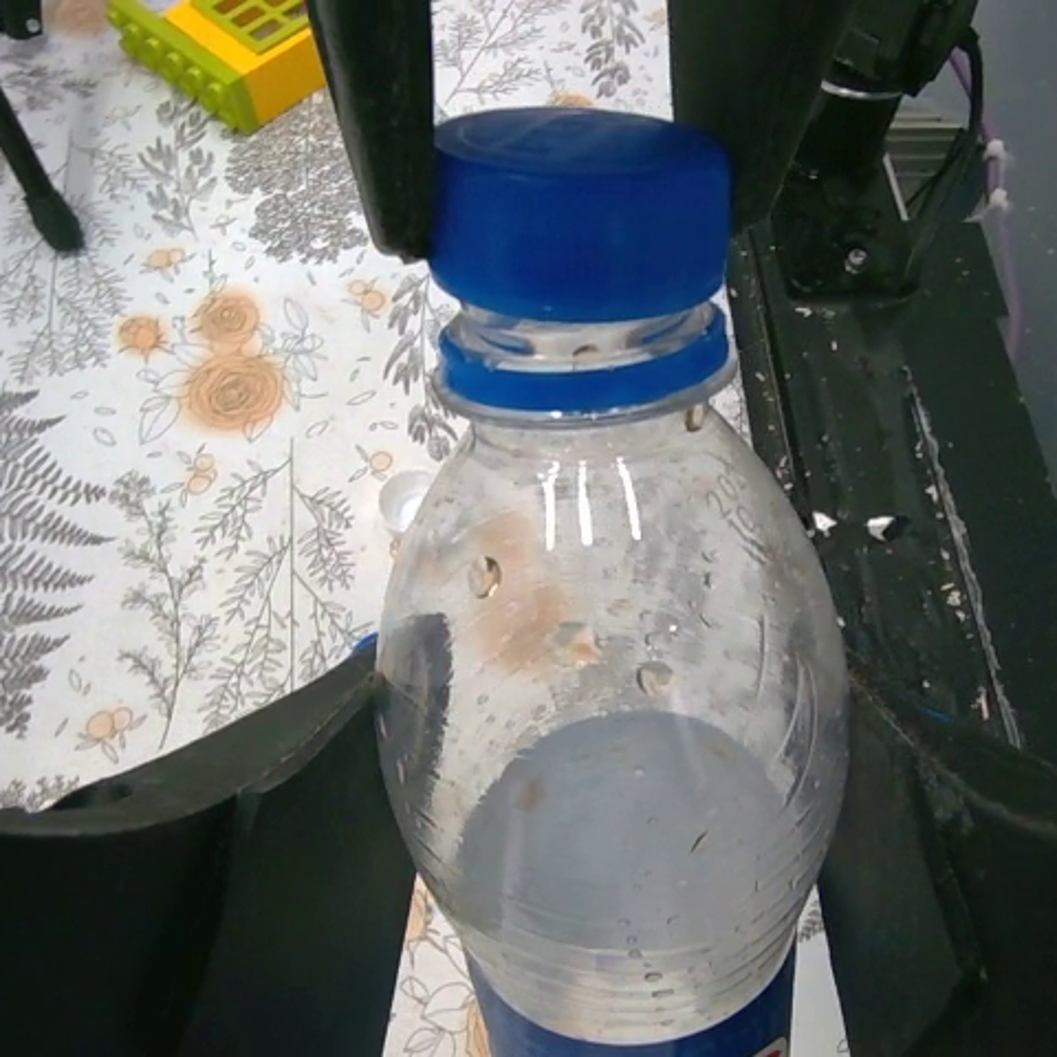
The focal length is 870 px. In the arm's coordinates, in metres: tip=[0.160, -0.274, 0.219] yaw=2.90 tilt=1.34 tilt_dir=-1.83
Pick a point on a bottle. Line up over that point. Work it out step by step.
Bottle: at (615, 725)
Where the gripper would land: (617, 641)
Offset right in the image ≈ -0.003 m
Offset up in the image ≈ -0.028 m
Image right, in the arm's axes = (cos(yaw), sin(yaw)) = (cos(2.90), sin(2.90)) = (-0.971, 0.239)
Image up, in the arm's axes = (-sin(yaw), cos(yaw)) = (-0.239, -0.971)
Move = offset right × image right + offset up × image up = -0.003 × (-0.971, 0.239) + (-0.028) × (-0.239, -0.971) = (0.010, 0.026) m
New position = tip + move = (0.160, -0.274) + (0.010, 0.026) = (0.170, -0.248) m
Length of the move = √(0.010² + 0.026²) = 0.028 m
Lined up to begin with (within 0.02 m)? 0.028 ≥ 0.02, so no
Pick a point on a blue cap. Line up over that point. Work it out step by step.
Blue cap: at (578, 214)
Where the gripper would land: (617, 641)
Offset right in the image ≈ -0.009 m
Offset up in the image ≈ 0.006 m
Image right, in the arm's axes = (cos(yaw), sin(yaw)) = (cos(2.90), sin(2.90)) = (-0.971, 0.239)
Image up, in the arm's axes = (-sin(yaw), cos(yaw)) = (-0.239, -0.971)
Move = offset right × image right + offset up × image up = -0.009 × (-0.971, 0.239) + 0.006 × (-0.239, -0.971) = (0.007, -0.008) m
New position = tip + move = (0.160, -0.274) + (0.007, -0.008) = (0.167, -0.282) m
Length of the move = √(0.007² + (-0.008)²) = 0.011 m
Lined up to begin with (within 0.02 m)? 0.011 < 0.02, so yes
